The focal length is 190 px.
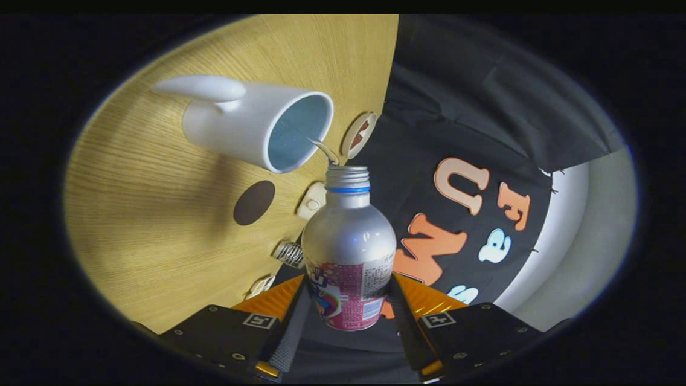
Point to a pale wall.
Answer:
(580, 241)

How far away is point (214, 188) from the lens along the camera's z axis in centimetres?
18.2

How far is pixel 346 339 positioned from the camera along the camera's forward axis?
55.6cm

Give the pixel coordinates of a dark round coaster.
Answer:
(253, 202)

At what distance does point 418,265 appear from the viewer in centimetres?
61.4

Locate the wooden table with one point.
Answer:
[151,193]

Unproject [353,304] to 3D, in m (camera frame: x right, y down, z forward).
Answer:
(0.007, 0.086, 0.112)

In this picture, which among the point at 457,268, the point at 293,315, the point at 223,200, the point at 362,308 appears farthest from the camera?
the point at 457,268

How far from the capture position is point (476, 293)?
55.5 centimetres

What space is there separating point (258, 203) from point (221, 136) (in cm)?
20.4

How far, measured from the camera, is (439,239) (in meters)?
0.617

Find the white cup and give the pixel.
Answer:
(253, 124)

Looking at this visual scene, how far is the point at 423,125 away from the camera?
682 millimetres

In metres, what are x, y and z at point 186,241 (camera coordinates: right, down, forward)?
(-0.183, 0.061, 0.164)

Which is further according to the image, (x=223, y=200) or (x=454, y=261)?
(x=454, y=261)

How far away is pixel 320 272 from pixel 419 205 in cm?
60.4

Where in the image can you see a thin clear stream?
[326,151]

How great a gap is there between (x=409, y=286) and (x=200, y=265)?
268mm

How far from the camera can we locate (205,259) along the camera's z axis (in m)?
0.208

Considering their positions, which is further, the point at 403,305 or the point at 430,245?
the point at 430,245

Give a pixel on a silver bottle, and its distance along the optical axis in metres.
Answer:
[348,241], 0.103 metres

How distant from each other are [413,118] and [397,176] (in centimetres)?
29.5

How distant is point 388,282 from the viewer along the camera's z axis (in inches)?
4.87
